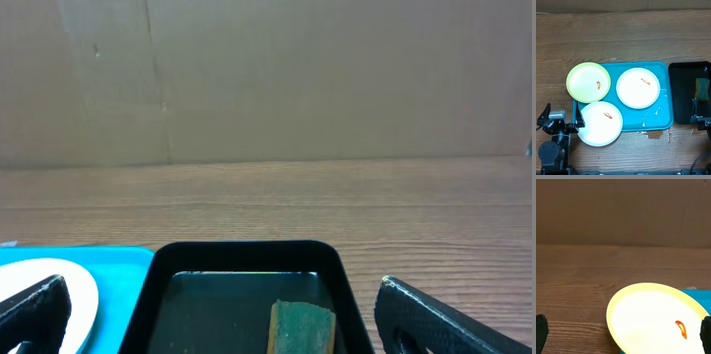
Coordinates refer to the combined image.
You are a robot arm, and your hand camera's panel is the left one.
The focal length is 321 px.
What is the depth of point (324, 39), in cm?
52.7
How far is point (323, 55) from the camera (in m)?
0.54
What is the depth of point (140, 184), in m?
0.58
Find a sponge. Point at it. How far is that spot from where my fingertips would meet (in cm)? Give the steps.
Where the fingertips would meet: pixel (219, 293), depth ≈ 9.5 cm
Sponge: pixel (301, 326), depth ≈ 25.9 cm
Ahead = object depth - fingertip depth = 25.9 - 9.5 = 16.4 cm
Right of the fingertips ≈ 6.6 cm
Down from the fingertips ≈ 8.8 cm
Total distance = sqrt(ahead^2 + right^2 + down^2) = sqrt(16.4^2 + 6.6^2 + 8.8^2) = 19.7 cm
